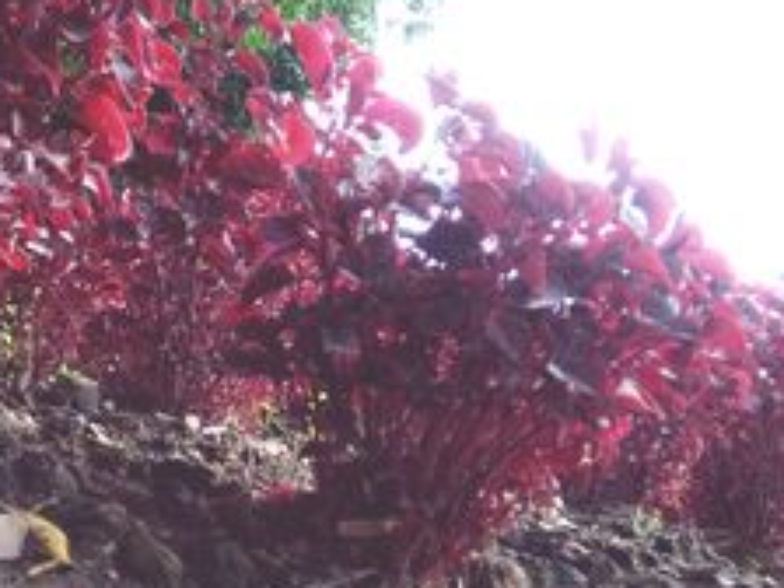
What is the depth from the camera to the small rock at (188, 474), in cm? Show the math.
Edges: (152, 468), (218, 487)
True size across the line of sight: about 3.6 cm
Size in the image = sqrt((218 - 152)^2 + (487 - 468)^2) = 69 px
Focal length: about 1210 px
Depth = focal length * true size / size in the image = 1210 * 3.6 / 69 = 63.1 cm
